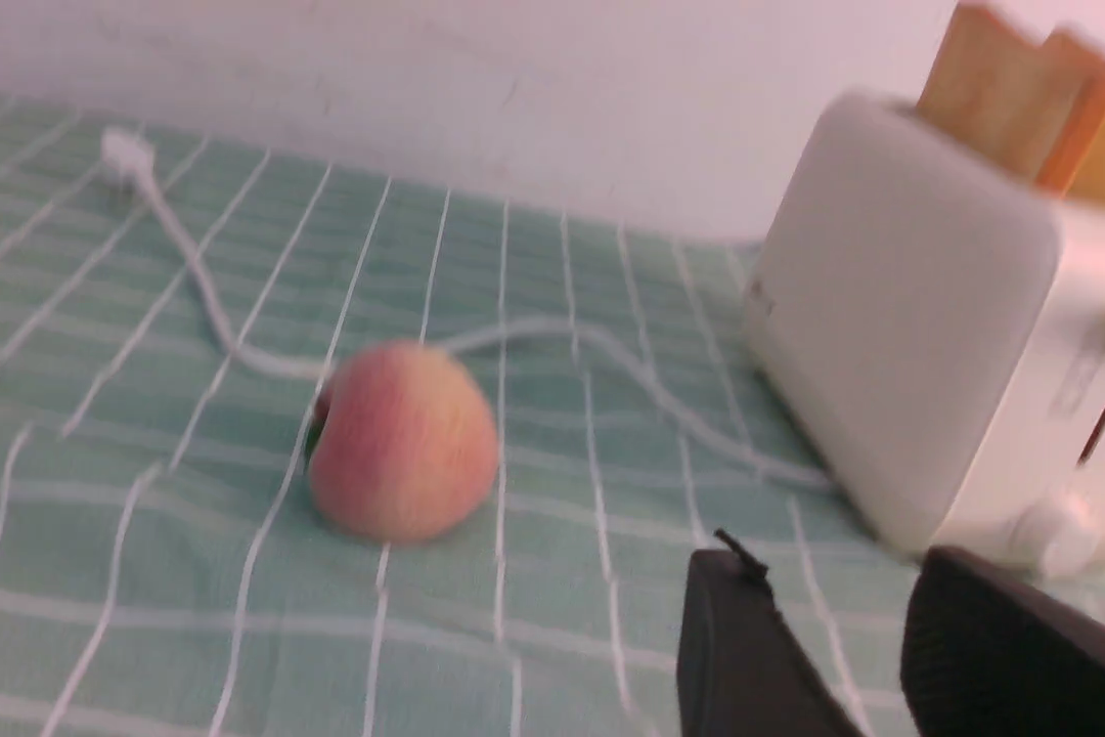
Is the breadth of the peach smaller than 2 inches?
No

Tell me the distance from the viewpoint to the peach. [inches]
13.4

